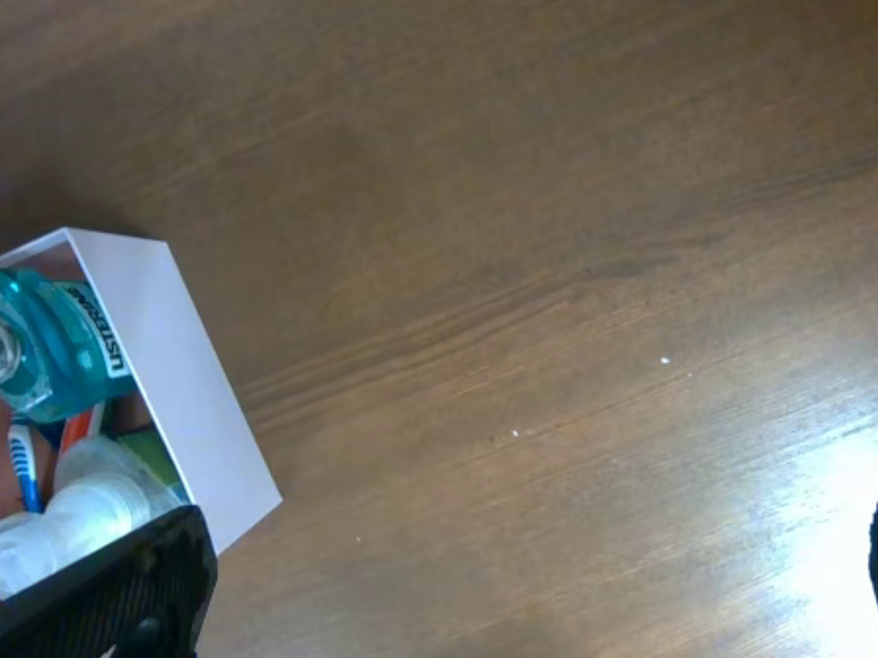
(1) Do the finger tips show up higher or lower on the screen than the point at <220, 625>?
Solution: higher
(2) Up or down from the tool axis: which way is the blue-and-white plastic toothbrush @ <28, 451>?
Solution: down
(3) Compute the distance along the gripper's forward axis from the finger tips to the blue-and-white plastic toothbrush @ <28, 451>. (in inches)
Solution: ~8.0in
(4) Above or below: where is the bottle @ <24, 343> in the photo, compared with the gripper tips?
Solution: above
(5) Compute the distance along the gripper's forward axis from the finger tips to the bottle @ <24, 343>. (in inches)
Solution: ~7.1in
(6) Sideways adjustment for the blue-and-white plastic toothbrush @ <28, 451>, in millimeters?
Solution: 265mm to the left
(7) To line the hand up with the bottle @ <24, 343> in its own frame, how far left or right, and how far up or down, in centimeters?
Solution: 22.4cm to the left, 6.1cm down
